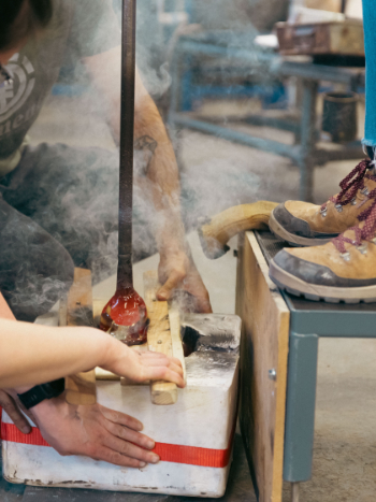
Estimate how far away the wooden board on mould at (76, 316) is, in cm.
134.7
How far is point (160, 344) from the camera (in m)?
1.258
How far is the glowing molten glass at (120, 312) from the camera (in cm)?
126.0
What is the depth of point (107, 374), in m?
1.106
